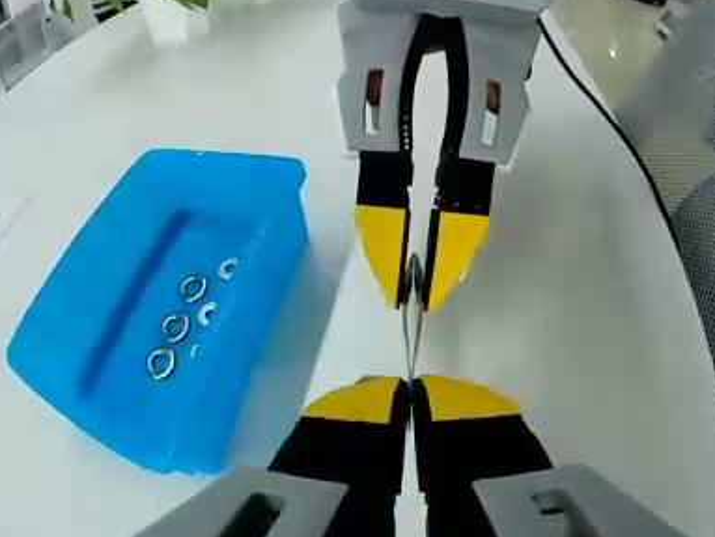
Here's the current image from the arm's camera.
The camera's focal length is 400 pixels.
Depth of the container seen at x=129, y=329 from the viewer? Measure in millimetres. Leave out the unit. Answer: 207
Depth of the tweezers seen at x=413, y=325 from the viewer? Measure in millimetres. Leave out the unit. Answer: 199
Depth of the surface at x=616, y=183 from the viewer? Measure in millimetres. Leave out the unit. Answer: 245
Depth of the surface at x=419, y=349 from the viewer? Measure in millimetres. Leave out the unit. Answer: 191
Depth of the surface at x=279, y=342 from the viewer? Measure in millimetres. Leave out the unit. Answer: 201
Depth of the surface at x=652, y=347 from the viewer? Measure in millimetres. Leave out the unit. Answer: 167
